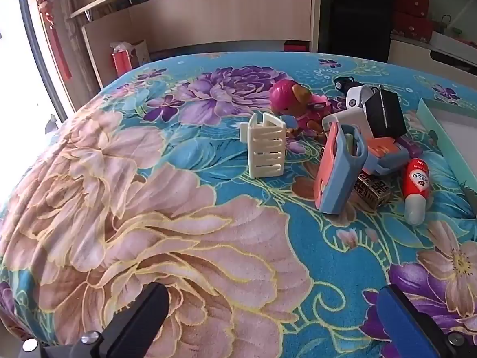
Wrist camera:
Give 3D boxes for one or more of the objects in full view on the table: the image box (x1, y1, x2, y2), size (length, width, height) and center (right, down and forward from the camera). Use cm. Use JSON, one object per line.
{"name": "blue and orange stapler", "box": [314, 121, 368, 214], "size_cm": [4.0, 3.1, 6.5], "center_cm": [7.2, -0.4, 17.2]}

